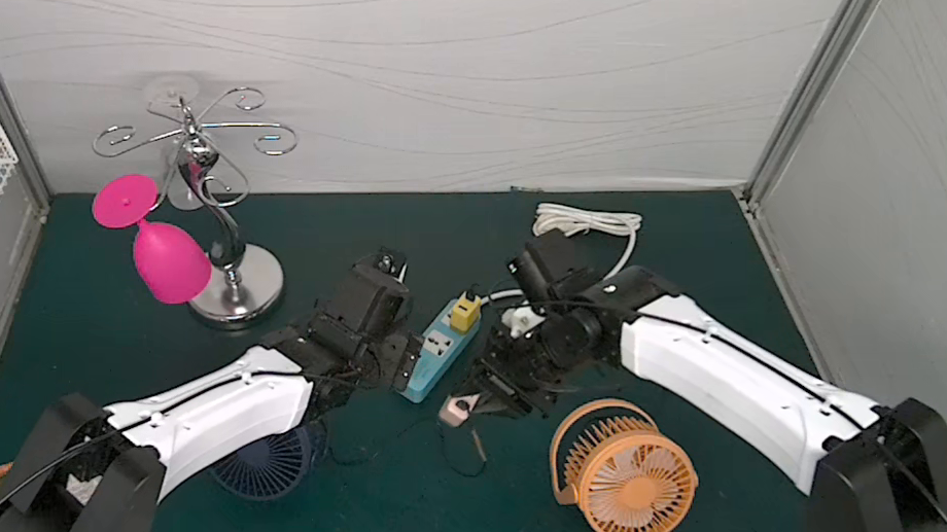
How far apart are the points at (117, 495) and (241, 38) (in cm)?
76.1
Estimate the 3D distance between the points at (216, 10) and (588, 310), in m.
0.674
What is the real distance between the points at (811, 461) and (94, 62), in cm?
98.6
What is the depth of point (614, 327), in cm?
60.9
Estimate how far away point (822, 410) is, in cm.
49.9
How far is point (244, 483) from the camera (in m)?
0.863
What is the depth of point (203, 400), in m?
0.555
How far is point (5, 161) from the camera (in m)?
0.808
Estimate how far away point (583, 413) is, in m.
0.891
